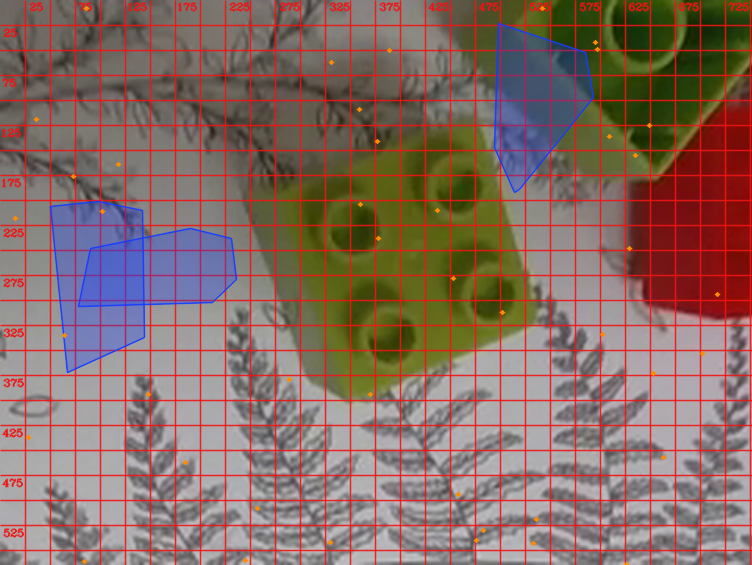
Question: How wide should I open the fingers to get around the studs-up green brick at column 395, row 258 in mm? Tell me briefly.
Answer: About 33 mm across.

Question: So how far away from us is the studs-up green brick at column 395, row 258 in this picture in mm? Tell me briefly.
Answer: 162 mm, roughly.

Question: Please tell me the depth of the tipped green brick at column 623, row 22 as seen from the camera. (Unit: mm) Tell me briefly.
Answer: Close to 171 mm.

